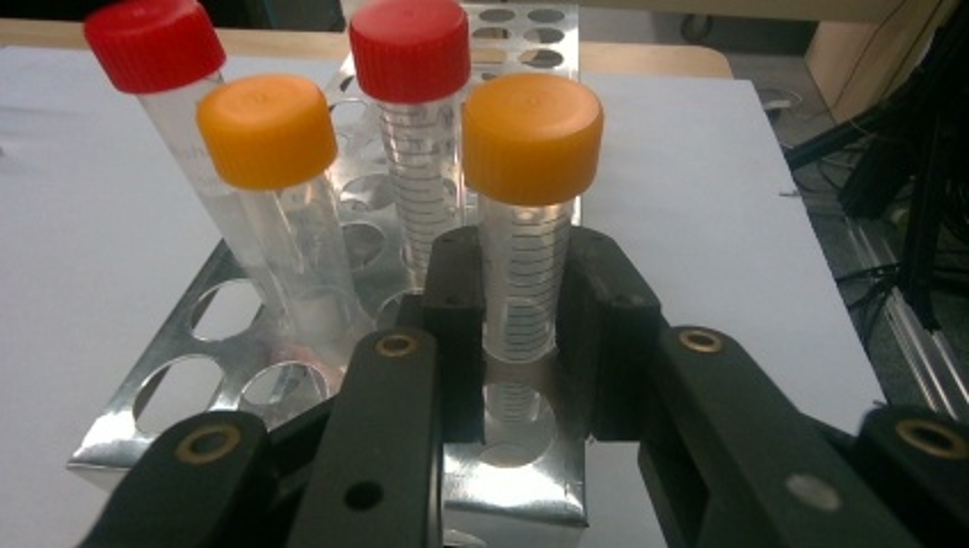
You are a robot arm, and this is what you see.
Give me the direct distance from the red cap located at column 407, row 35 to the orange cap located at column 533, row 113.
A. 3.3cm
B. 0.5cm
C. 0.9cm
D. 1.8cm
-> A
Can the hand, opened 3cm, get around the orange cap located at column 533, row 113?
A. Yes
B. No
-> A
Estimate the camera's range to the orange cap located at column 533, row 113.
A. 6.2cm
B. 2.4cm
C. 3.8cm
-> A
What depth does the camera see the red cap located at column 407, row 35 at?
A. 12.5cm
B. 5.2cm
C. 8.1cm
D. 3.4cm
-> C
